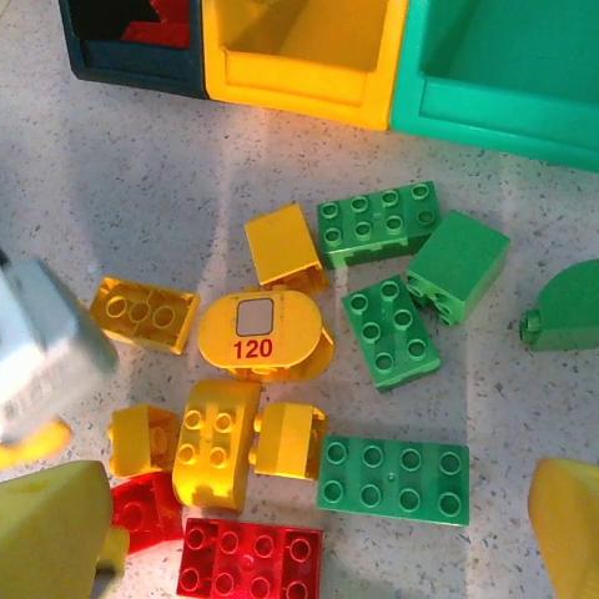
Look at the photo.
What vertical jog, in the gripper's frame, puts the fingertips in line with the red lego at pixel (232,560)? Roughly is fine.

5 inches down

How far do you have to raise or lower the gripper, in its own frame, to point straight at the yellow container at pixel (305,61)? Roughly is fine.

3 inches up

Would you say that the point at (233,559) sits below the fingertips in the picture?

yes

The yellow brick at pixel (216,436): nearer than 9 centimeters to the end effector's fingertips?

no

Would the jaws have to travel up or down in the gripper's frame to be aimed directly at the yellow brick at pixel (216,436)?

down

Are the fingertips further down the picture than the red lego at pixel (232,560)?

no

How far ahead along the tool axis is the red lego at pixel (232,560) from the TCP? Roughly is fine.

roughly 3 inches

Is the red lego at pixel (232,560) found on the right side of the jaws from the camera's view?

no

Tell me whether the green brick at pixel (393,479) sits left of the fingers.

no

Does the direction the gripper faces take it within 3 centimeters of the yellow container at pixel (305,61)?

no

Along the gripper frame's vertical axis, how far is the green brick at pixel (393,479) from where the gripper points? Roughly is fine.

3 inches down

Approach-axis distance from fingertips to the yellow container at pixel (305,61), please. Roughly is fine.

roughly 9 inches

